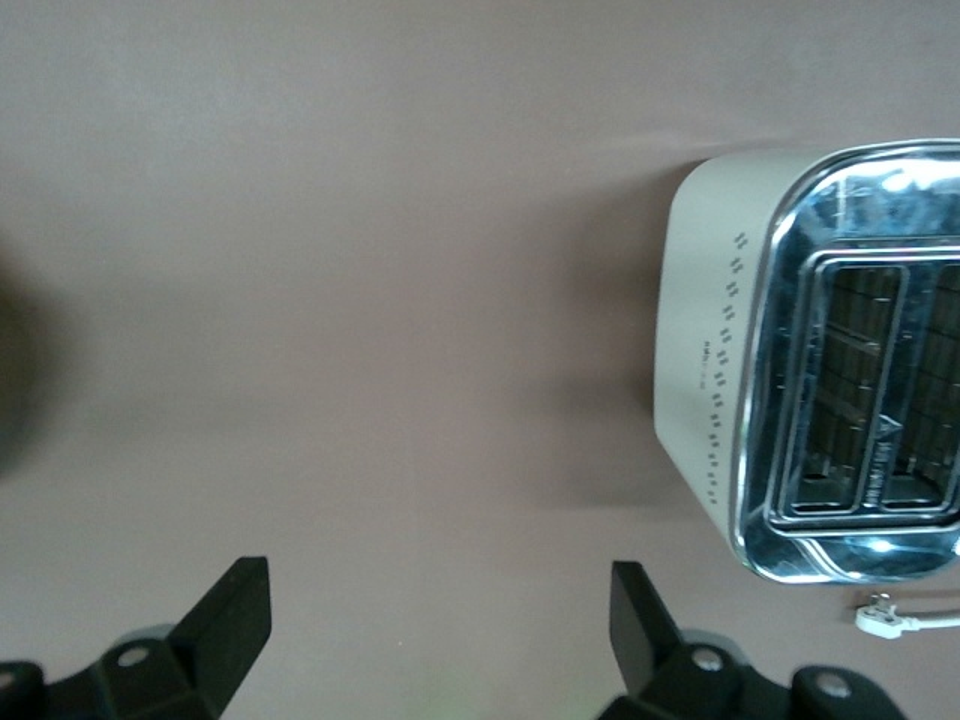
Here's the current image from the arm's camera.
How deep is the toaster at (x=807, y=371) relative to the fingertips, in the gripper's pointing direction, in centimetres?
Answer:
~13.9 cm.
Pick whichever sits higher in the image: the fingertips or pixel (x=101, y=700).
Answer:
The fingertips.
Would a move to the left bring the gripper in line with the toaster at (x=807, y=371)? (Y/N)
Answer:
N.
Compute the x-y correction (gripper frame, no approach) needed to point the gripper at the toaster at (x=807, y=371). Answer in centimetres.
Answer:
18.0 cm to the right, 3.9 cm up.
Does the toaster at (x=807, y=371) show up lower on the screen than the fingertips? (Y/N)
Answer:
N.
